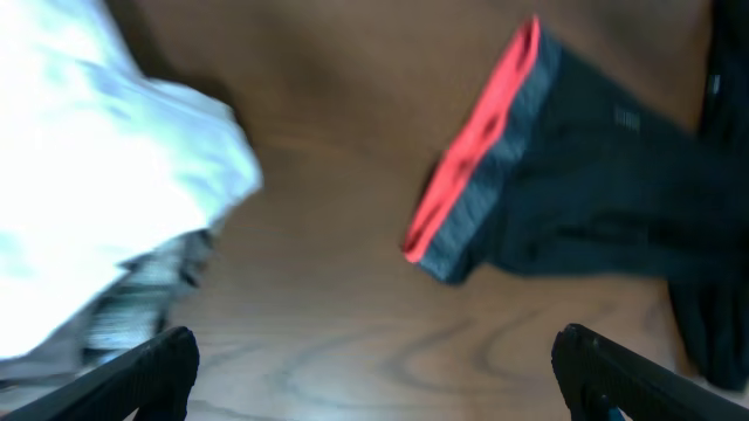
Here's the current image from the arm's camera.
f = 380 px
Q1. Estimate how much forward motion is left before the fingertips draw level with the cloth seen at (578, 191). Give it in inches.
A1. 14.1

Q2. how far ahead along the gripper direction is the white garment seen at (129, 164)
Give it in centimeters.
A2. 16.7

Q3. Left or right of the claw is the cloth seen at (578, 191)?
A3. right

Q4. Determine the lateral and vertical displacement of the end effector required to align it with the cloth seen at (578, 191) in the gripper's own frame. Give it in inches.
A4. right by 9.8, then down by 4.4

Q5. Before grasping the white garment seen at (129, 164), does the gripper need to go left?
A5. Yes

